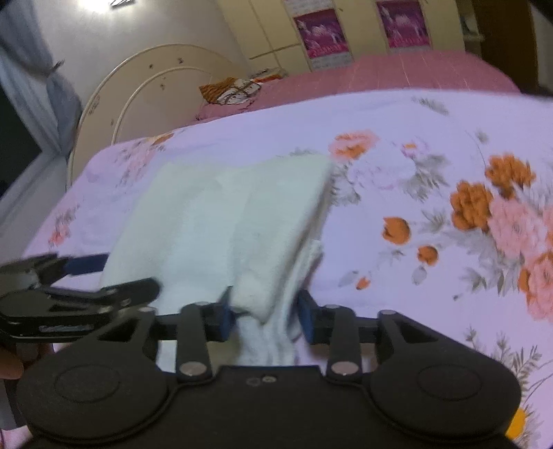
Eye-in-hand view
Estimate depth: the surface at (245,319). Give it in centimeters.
12.6 cm

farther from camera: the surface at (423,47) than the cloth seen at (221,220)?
yes

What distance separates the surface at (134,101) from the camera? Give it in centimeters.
113.1 cm

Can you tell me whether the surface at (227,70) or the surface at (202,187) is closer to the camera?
the surface at (202,187)

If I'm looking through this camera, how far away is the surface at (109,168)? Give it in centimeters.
52.3 cm

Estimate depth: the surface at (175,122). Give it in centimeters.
140.9 cm

